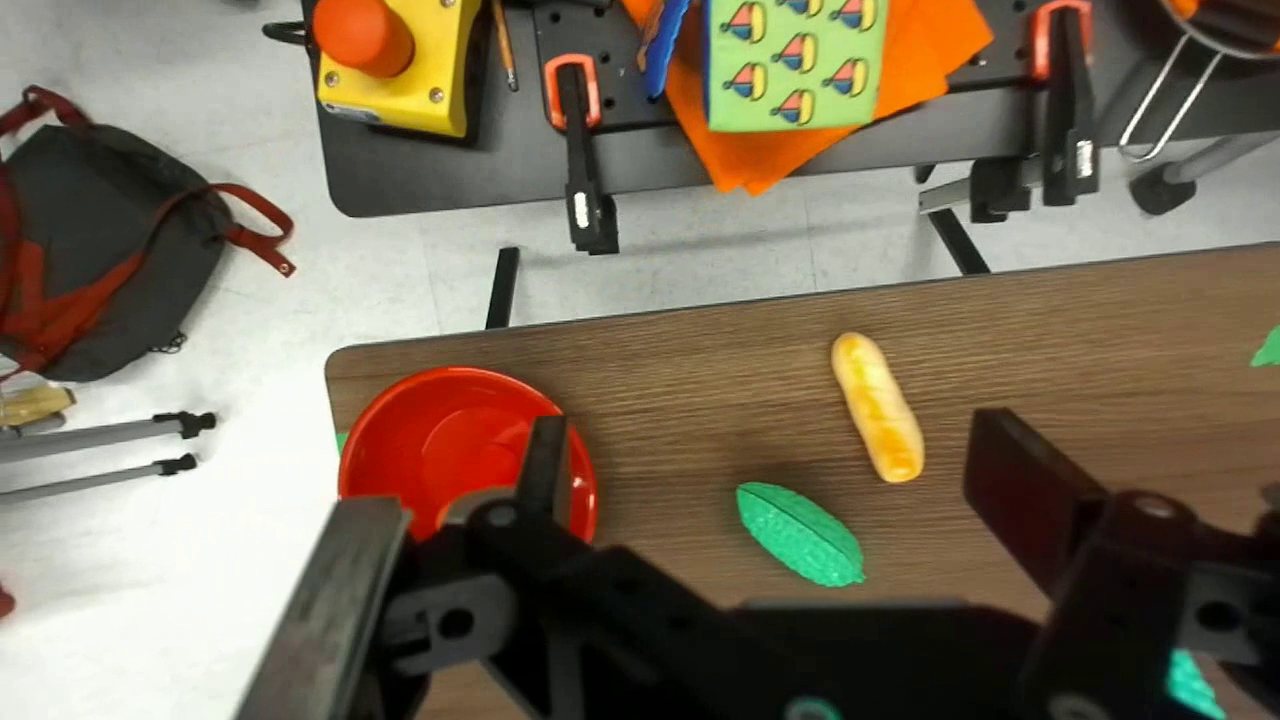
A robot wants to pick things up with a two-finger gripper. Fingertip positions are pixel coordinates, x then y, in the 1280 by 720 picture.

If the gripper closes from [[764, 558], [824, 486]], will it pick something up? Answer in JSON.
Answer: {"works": true}

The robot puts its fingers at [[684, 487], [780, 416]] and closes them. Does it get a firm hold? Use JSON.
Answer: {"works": false, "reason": "misses"}

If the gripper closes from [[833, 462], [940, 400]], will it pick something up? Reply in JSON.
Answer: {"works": true}

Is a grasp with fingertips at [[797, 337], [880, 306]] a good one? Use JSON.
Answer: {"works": false, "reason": "slips"}

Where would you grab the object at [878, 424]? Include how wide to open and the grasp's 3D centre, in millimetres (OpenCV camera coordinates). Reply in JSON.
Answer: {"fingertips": [[834, 420], [914, 386]], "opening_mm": 53, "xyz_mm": [146, 26, 458]}

